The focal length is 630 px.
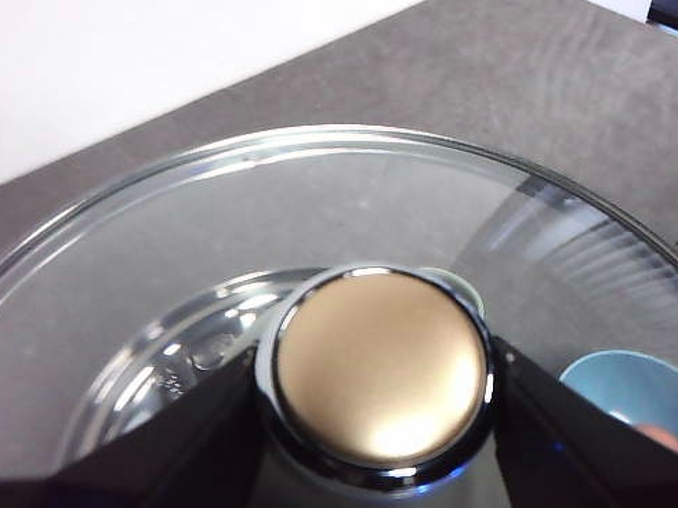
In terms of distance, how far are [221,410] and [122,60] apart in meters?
0.684

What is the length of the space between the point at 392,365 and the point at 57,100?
683 mm

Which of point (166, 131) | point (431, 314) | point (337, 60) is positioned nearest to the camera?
point (431, 314)

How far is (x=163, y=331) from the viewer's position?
0.597 ft

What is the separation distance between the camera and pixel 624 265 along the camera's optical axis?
181 mm

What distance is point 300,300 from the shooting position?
11.4 cm

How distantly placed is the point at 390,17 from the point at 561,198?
0.807 meters

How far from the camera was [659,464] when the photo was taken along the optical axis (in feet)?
0.263

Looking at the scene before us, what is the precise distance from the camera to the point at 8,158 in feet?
2.271

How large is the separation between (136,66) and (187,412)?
0.697 meters

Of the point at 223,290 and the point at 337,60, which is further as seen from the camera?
the point at 337,60

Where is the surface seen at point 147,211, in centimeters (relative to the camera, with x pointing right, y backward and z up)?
(-5.6, -18.8, 1.2)

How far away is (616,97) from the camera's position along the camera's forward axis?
2.474ft

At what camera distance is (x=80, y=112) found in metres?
0.713

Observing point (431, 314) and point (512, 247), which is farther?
point (512, 247)

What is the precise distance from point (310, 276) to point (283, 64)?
704 millimetres

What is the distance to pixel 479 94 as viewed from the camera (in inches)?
30.41

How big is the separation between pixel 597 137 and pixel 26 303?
66.7cm

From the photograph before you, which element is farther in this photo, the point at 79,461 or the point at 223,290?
the point at 223,290

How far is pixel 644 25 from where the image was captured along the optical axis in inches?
34.24

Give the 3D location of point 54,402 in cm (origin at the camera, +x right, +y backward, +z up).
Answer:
(-7.5, -17.3, -3.9)

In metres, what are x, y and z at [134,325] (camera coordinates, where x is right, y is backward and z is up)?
(-0.057, -0.181, -0.020)

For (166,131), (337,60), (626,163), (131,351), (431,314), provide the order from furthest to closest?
(337,60) → (166,131) → (626,163) → (131,351) → (431,314)
